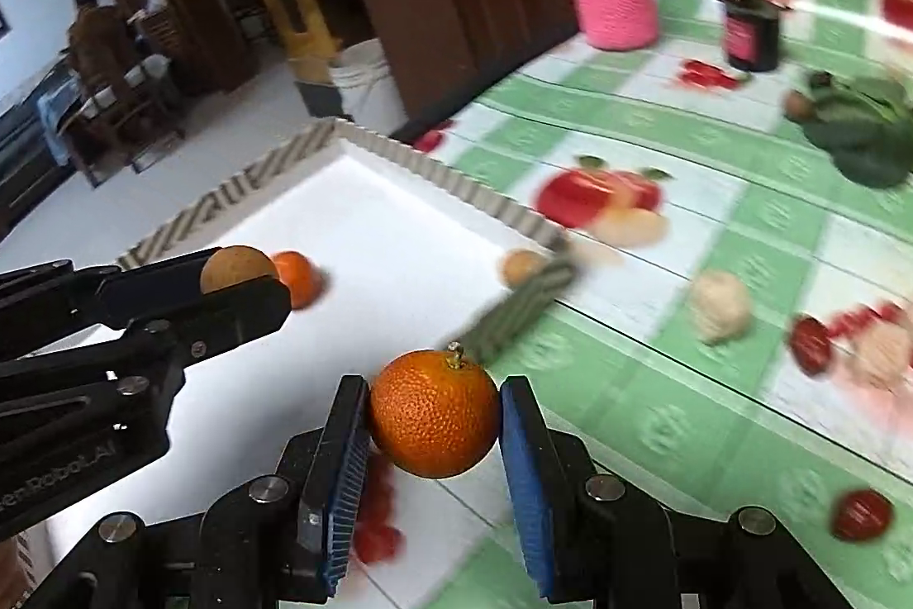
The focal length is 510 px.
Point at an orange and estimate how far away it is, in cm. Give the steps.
Position in the image: (436, 412)
Edges: (424, 350), (447, 477)
Size in pixels = √((447 − 424)² + (477 − 350)²) = 129 px
Real size ≈ 2.9 cm
Depth = focal length × real size / size in pixels = 510 × 2.9 / 129 = 11.5 cm
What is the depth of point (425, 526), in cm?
18.5
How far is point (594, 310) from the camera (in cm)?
24.0
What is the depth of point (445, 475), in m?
0.108
